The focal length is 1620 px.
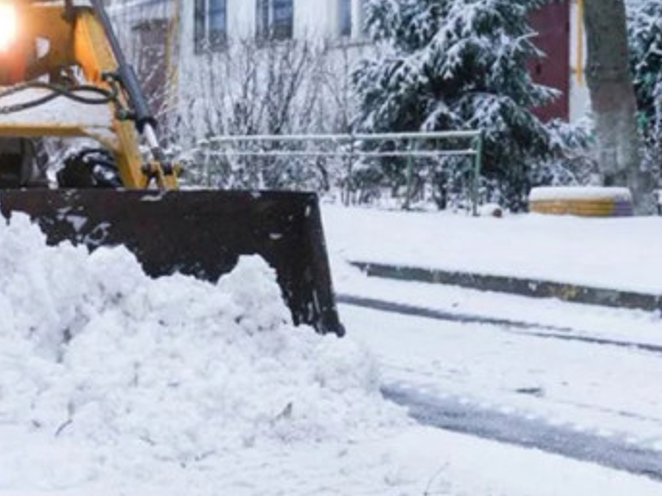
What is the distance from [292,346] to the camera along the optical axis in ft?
20.6

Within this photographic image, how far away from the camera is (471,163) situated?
16.9m

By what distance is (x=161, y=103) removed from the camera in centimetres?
2419

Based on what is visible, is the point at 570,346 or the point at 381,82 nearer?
the point at 570,346

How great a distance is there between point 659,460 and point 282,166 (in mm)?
14628

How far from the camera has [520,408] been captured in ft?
21.8

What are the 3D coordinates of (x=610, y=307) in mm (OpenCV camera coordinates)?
(1770, 378, 10183)

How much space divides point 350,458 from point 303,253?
1637 mm

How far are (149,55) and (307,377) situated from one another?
1977 cm

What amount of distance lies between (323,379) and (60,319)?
3.29 feet

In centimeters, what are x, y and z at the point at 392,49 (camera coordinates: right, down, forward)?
(70, -226, 1843)

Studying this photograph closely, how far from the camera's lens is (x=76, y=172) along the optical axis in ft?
28.6

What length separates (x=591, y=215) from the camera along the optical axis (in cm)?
1477

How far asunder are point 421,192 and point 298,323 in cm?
1096

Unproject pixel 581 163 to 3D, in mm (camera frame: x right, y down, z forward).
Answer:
(2772, -940, 17819)

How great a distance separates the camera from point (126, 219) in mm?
6597

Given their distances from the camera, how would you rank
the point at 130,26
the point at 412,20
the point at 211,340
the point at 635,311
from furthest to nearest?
the point at 130,26, the point at 412,20, the point at 635,311, the point at 211,340

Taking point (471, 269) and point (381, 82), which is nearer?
point (471, 269)

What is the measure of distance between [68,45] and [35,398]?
342 centimetres

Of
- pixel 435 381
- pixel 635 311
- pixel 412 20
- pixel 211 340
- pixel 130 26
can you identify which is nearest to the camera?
pixel 211 340

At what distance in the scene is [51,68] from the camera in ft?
28.3

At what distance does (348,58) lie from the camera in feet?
84.1

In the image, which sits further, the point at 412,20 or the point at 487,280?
the point at 412,20
